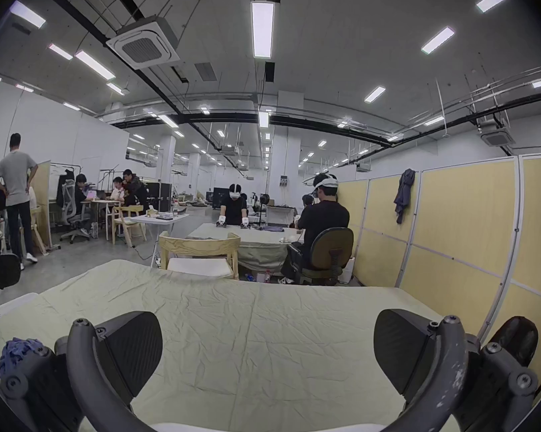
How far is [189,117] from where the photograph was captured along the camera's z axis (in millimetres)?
5699

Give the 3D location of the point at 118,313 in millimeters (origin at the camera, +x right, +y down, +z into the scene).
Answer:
(-615, 387, 530)

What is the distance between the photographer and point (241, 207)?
3.29m

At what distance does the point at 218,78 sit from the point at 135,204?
5.35m

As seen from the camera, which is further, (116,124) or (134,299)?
(116,124)

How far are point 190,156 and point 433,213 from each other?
901.1 centimetres

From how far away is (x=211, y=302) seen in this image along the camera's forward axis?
0.78 m

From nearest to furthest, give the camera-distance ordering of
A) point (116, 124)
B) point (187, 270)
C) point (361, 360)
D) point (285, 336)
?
point (361, 360), point (285, 336), point (187, 270), point (116, 124)

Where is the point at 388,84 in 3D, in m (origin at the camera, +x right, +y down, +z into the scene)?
(3.927, -4.416, 4.512)

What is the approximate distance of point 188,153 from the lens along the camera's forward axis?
8.25m

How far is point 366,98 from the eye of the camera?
5673mm

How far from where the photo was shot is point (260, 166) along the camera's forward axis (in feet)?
27.77

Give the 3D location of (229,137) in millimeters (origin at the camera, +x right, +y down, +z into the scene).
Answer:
(-1864, -3565, 7992)

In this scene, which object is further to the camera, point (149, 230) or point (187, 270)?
point (149, 230)

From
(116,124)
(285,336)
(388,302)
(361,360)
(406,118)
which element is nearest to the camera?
(361,360)

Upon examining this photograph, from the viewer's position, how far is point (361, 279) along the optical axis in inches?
82.98

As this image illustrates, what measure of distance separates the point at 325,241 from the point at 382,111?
314.33 inches

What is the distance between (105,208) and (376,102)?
29.794 feet

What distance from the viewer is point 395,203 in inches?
61.61

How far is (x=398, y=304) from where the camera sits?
815 millimetres

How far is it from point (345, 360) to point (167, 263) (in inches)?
48.50

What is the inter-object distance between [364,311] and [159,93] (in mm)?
5947
